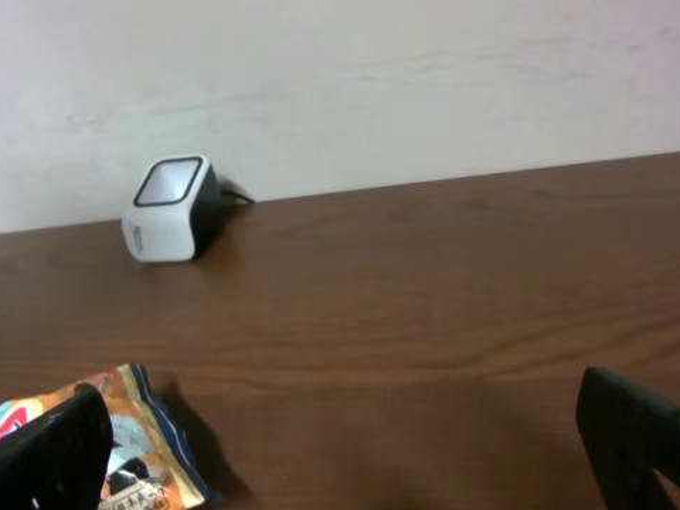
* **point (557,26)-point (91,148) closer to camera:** point (557,26)
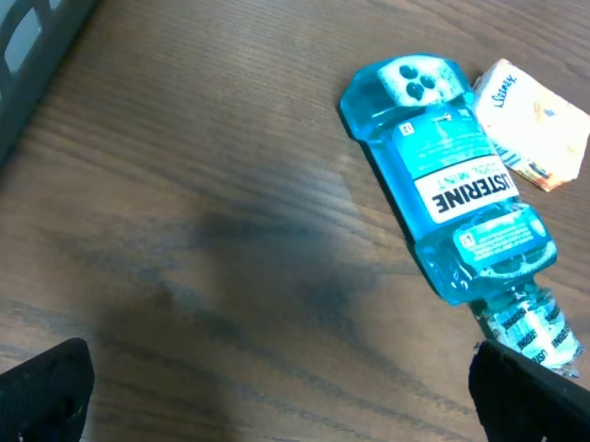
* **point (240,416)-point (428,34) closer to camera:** point (240,416)
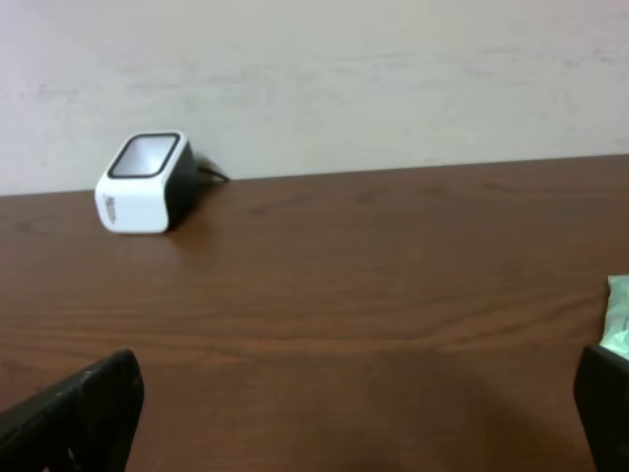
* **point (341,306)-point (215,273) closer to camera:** point (341,306)
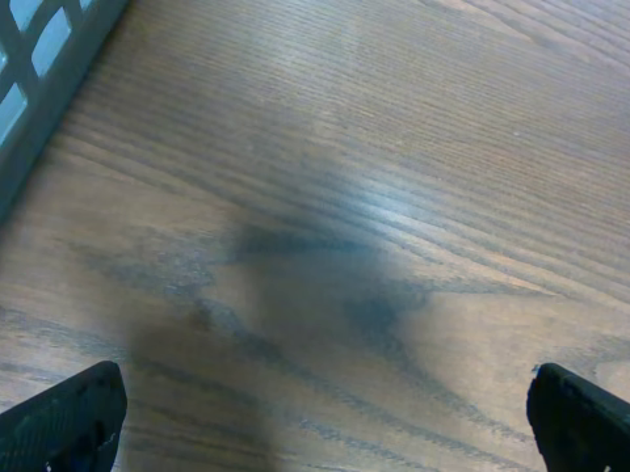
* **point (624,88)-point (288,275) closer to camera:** point (288,275)
